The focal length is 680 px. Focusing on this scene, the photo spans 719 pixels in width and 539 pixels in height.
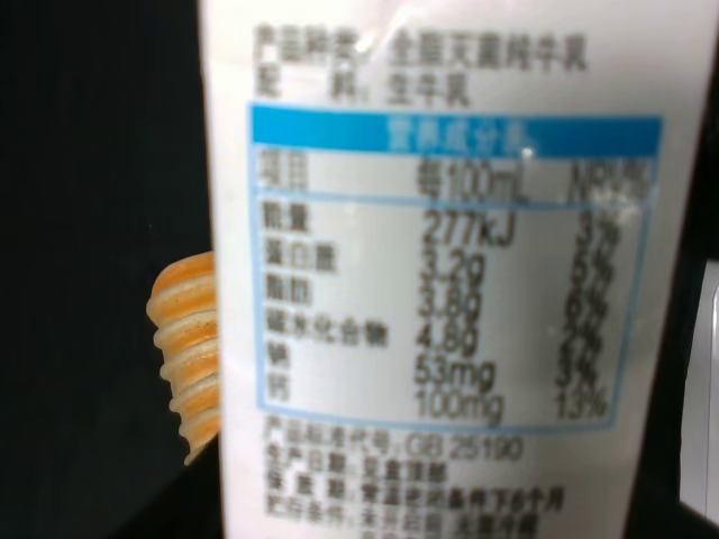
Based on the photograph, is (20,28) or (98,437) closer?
(98,437)

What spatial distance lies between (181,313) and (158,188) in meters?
0.12

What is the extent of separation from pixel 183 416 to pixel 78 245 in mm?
143

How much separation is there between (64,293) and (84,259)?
0.02 meters

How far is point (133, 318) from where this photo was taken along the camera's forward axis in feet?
1.27

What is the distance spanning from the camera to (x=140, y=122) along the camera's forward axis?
0.42 metres

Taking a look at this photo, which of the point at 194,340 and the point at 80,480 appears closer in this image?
the point at 194,340

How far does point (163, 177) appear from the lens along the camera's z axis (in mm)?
415

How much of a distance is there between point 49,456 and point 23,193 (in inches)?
6.16

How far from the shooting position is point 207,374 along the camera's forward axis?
31.2 centimetres

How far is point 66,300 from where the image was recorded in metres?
0.39

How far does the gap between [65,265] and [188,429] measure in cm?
14.3

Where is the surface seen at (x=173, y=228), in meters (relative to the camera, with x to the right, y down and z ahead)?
(-0.109, -0.022, 0.404)

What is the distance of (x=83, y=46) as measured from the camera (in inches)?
17.05

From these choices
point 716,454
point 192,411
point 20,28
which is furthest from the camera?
point 20,28

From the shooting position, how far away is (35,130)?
423 millimetres

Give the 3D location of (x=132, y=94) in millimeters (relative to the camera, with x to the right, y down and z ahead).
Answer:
(-141, -107, 428)

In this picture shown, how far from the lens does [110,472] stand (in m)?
0.36

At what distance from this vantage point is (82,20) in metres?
0.44

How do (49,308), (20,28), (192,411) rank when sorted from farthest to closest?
1. (20,28)
2. (49,308)
3. (192,411)

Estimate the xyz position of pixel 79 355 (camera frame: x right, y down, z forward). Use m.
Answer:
(-0.154, 0.049, 0.379)

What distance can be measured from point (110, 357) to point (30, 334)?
0.05m
